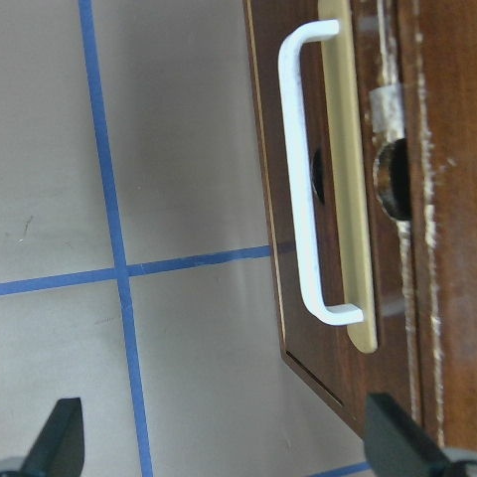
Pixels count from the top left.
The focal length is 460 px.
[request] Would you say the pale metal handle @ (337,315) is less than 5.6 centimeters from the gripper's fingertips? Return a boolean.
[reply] False
